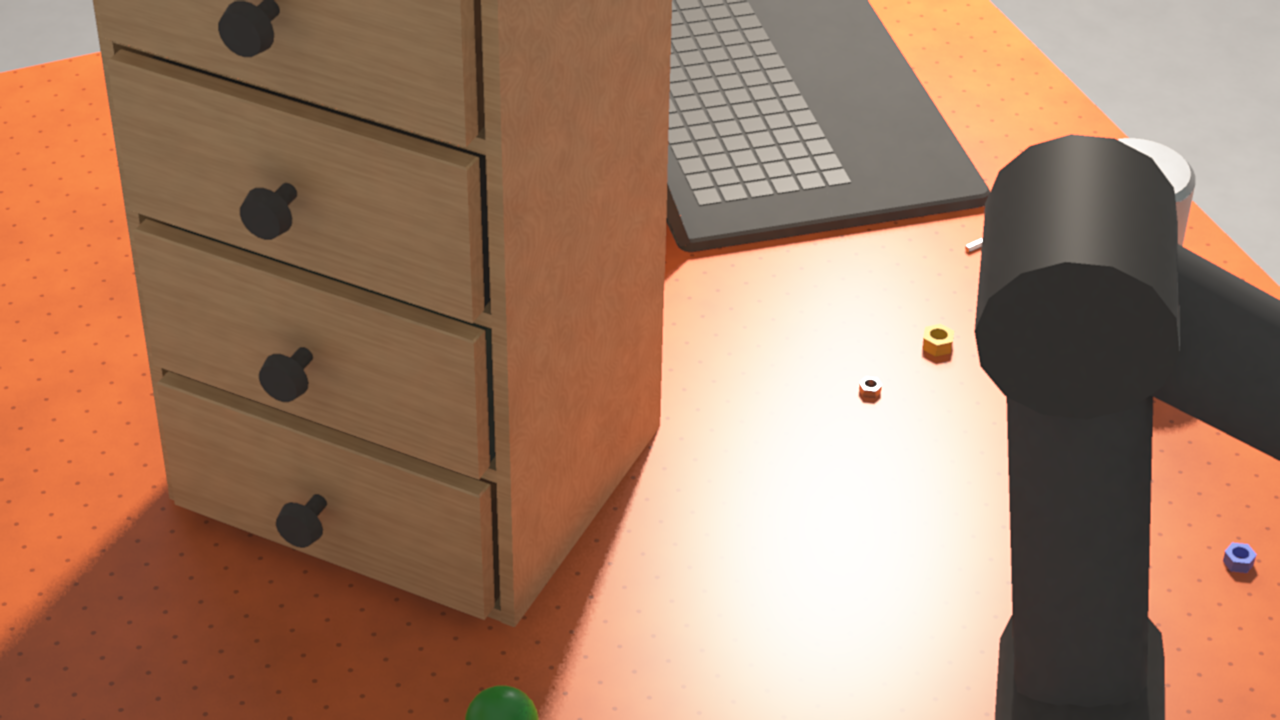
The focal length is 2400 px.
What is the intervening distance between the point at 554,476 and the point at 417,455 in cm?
9.3

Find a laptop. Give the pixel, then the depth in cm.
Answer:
[800, 125], 174.0 cm

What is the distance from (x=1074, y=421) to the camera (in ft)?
3.14

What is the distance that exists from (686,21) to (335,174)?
2.266 feet

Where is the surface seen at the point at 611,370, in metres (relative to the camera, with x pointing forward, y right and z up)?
(1.393, -0.017, -0.006)

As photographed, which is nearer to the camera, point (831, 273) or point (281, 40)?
point (281, 40)

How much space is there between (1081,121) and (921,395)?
1.125 ft

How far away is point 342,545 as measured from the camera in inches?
54.37

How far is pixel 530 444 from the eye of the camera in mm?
1310

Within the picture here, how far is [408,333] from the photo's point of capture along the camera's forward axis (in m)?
1.25

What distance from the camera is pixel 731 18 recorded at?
6.061ft

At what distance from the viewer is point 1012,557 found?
41.00 inches

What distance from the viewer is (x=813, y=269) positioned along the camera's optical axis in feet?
5.35

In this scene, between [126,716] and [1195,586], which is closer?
[126,716]

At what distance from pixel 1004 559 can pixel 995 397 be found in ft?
0.48

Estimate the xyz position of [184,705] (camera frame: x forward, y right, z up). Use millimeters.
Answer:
(1325, -252, -191)

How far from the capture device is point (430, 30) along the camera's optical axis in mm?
1116
